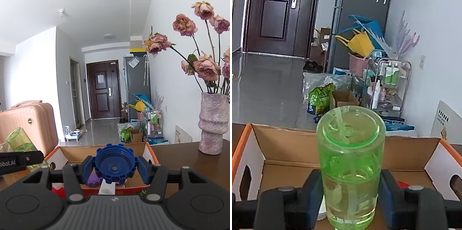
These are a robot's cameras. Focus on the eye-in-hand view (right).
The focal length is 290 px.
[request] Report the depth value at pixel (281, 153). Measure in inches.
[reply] 17.8 in
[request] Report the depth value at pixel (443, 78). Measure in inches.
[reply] 60.9 in
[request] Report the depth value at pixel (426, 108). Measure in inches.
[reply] 68.3 in
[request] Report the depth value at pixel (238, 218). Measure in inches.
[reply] 3.6 in
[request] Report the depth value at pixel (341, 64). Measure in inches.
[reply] 119.1 in
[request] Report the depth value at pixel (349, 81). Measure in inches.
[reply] 107.5 in
